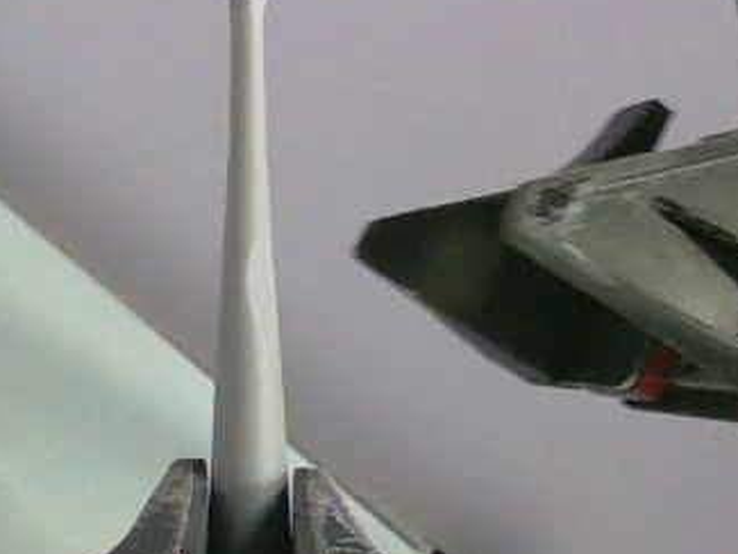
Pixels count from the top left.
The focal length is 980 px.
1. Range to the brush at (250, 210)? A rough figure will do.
around 16 cm
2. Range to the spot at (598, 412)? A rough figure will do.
around 74 cm
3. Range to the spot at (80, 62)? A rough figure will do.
around 84 cm
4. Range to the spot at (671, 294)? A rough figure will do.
around 23 cm
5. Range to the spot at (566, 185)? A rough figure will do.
around 22 cm
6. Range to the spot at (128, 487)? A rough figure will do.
around 63 cm
